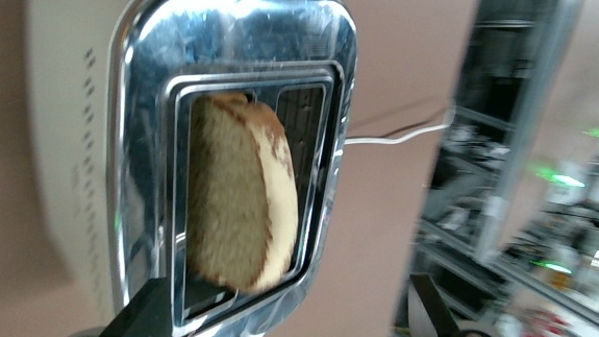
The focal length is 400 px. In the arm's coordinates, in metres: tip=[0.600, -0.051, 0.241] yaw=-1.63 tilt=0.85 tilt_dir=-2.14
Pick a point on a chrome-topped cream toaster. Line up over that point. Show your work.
Chrome-topped cream toaster: pixel (138, 135)
Where the gripper would land: (186, 197)
Gap right in the picture ≈ -0.021 m
Gap up in the picture ≈ 0.050 m
Picture right, in the arm's axes = (cos(yaw), sin(yaw)) = (cos(-1.63), sin(-1.63)) = (-0.059, -0.998)
Picture up, in the arm's axes = (-sin(yaw), cos(yaw)) = (0.998, -0.059)
Move = gap right · picture right + gap up · picture up = -0.021 · (-0.059, -0.998) + 0.050 · (0.998, -0.059) = (0.051, 0.018) m
Goal = tip + move = (0.600, -0.051) + (0.051, 0.018) = (0.651, -0.033) m
Length of the move = √(0.051² + 0.018²) = 0.054 m
Lined up before moving (within 0.02 m)? 0.054 ≥ 0.02, so no
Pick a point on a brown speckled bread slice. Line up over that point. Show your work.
Brown speckled bread slice: pixel (240, 193)
Where the gripper would land: (186, 197)
Gap right in the picture ≈ 0.017 m
Gap up in the picture ≈ 0.007 m
Picture right, in the arm's axes = (cos(yaw), sin(yaw)) = (cos(-1.63), sin(-1.63)) = (-0.059, -0.998)
Picture up, in the arm's axes = (-sin(yaw), cos(yaw)) = (0.998, -0.059)
Move = gap right · picture right + gap up · picture up = 0.017 · (-0.059, -0.998) + 0.007 · (0.998, -0.059) = (0.006, -0.017) m
Goal = tip + move = (0.600, -0.051) + (0.006, -0.017) = (0.606, -0.068) m
Length of the move = √(0.006² + (-0.017)²) = 0.018 m
Lined up before moving (within 0.02 m)? 0.018 < 0.02, so yes
